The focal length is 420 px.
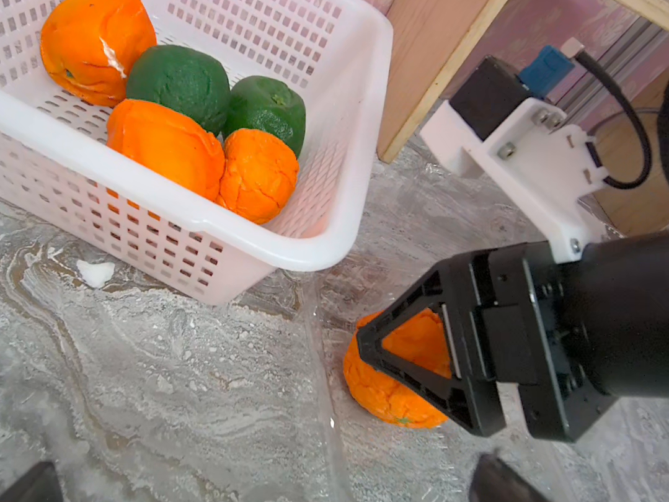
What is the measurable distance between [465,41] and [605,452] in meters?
0.324

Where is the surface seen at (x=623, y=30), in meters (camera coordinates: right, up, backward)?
(0.448, 0.328, -0.736)

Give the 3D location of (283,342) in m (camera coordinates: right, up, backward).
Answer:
(-0.034, -0.054, -0.266)

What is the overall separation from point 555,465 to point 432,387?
18.2 centimetres

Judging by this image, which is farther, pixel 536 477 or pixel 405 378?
pixel 536 477

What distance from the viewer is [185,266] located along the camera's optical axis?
0.690 feet

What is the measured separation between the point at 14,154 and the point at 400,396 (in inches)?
8.87

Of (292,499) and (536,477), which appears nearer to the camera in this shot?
(292,499)

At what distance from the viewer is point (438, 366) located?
0.217 metres

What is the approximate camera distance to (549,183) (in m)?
0.198

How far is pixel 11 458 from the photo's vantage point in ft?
0.530

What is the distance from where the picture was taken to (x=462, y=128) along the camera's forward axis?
0.672 feet

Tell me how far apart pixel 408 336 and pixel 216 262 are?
0.340 feet

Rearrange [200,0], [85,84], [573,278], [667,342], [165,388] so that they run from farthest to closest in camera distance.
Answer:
[200,0] → [85,84] → [165,388] → [573,278] → [667,342]

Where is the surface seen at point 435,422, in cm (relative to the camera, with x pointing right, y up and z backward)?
(5.3, -8.9, -24.5)

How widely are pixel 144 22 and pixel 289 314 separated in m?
0.218

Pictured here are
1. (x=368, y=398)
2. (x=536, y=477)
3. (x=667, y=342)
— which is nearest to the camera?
(x=667, y=342)

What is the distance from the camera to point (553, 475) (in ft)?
1.028

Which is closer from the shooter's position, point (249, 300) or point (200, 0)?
point (249, 300)

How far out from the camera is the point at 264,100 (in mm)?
305

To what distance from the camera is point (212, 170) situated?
0.780 feet

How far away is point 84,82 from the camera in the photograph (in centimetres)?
26.3

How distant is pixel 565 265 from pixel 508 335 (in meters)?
0.040
